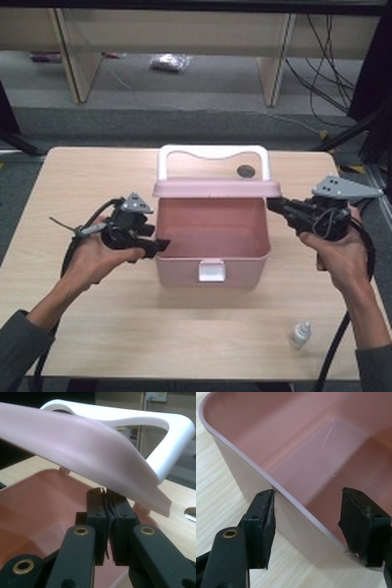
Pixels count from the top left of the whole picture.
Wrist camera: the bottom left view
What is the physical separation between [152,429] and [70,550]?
6.237 feet

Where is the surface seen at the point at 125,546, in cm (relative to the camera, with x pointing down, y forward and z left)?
(2.5, 8.0, -1.2)

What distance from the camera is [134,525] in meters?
0.078

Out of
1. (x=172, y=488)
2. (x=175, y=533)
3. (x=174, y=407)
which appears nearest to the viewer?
(x=175, y=533)

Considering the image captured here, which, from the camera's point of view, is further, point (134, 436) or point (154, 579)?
point (134, 436)

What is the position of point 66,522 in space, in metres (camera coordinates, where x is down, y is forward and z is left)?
(0.065, 0.355, 0.064)

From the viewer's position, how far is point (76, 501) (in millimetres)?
318

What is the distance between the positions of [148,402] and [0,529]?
1746 millimetres

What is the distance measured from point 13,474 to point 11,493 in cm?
31.5

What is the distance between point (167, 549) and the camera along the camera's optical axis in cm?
6.2

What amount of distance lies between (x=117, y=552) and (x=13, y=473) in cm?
56.0

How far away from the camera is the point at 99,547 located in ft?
0.262

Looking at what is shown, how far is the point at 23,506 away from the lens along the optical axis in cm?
29.5

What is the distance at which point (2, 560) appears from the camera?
0.292 m

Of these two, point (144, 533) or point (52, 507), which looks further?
point (52, 507)

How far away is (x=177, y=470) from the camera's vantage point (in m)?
1.725

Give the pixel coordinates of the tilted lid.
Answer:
(69,444)

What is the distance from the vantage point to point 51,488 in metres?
0.321
